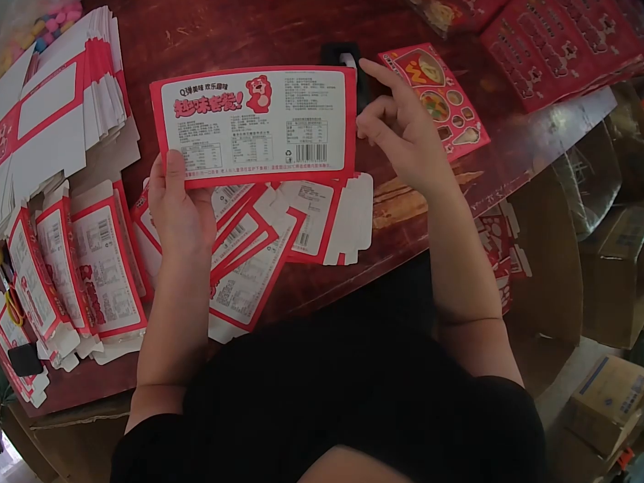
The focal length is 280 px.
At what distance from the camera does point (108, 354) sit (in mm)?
383

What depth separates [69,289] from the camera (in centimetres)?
28.3

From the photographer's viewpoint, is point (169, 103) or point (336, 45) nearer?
point (169, 103)

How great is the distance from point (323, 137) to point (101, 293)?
15.19 inches

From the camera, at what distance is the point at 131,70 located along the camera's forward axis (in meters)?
0.386

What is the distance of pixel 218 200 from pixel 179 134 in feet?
0.528

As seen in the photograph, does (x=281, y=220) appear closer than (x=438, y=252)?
No

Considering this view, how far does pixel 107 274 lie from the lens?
32.6 centimetres

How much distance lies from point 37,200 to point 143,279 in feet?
0.879

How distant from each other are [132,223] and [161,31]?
0.413m

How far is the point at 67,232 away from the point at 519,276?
1.354 metres

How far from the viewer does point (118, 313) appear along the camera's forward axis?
328 millimetres

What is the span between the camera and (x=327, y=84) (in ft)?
0.820

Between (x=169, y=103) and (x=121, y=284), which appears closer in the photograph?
(x=169, y=103)

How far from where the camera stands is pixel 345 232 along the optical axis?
1.398 feet

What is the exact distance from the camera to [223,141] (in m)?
0.260

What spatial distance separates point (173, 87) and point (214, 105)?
0.049m

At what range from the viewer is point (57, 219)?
279mm

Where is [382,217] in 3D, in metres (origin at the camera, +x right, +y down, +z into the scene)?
(0.095, -0.037, 0.435)

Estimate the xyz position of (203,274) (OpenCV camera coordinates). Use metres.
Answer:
(-0.132, 0.038, 0.293)

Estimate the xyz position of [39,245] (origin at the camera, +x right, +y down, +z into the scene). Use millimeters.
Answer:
(-471, 5, 292)
